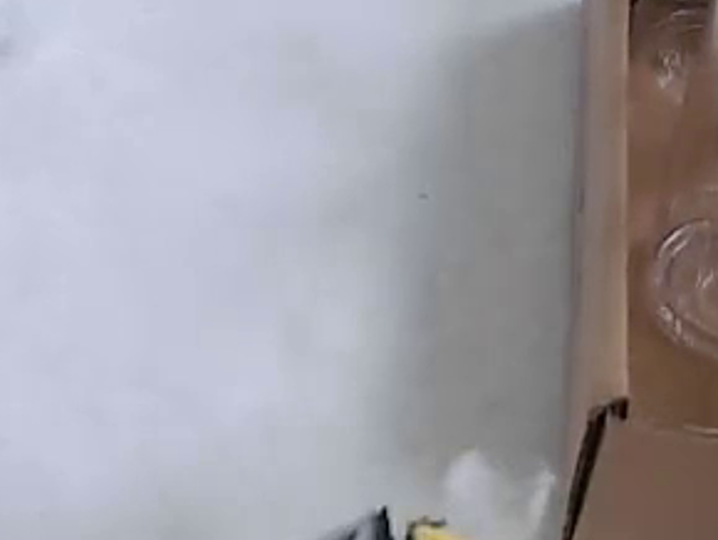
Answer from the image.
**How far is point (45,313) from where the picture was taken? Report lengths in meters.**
approx. 0.284 m

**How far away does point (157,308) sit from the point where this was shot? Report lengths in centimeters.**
approx. 28.4 cm

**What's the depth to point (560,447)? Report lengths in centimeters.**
approx. 25.8 cm

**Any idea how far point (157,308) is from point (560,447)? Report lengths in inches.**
approx. 4.1 in

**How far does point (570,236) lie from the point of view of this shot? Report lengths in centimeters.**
approx. 28.9 cm

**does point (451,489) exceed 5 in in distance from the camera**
yes

